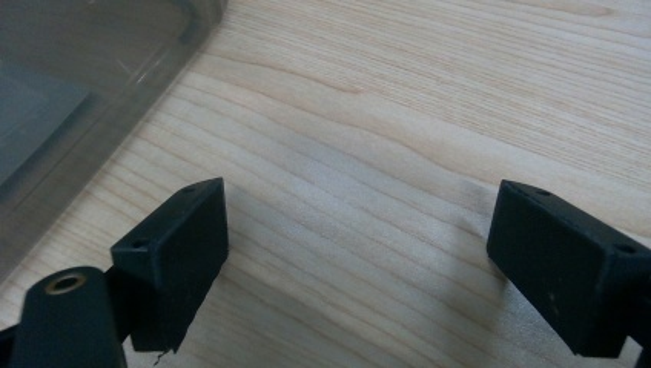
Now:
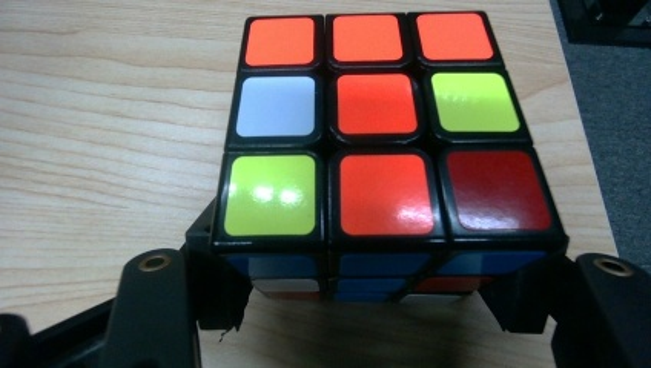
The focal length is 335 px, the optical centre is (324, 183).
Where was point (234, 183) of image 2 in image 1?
out of view
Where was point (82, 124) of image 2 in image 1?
[377, 240]
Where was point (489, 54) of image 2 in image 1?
out of view
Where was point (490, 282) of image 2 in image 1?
on the gripper
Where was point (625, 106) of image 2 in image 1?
out of view
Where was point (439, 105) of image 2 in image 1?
out of view
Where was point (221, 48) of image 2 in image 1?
[554, 172]
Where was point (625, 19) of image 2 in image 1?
out of view
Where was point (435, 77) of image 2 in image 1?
out of view
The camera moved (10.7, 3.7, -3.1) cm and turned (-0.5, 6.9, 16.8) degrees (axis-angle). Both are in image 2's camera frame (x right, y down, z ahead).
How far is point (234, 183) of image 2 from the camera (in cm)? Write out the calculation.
In image 1: out of view, so can't triangulate
Estimated depth ≈ 5.3 cm
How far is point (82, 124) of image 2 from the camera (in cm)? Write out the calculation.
In image 1: (377, 240)
Lens distortion: small
With the camera's turn undone = (377, 240) rotated by (0.5, -6.9, -16.8) degrees = (350, 225)
Shift in x = 350 - 82 = 268 px
Pixels from centre = 350 - 324 = 26 px
Depth = (focal length × move right - pixels from centre × move ahead) / shift = (335 × 10.7 - 26 × (-3.1)) / 268 = (3584.5 - (-80.6)) / 268 = 3665.1 / 268 = 13.7 cm
